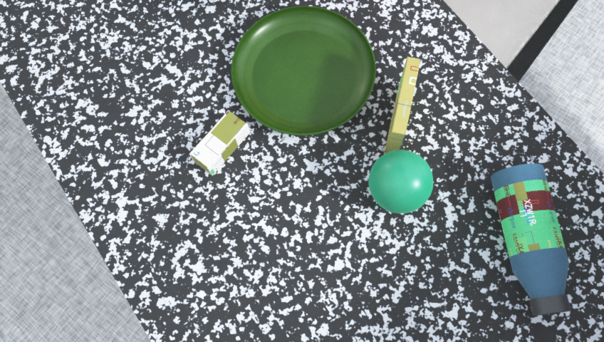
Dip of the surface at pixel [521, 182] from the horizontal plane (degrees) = 17
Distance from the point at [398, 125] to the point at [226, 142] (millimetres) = 159
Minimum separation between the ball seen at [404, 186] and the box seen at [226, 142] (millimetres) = 123
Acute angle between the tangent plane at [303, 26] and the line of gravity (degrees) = 65
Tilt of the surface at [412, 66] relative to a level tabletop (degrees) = 0
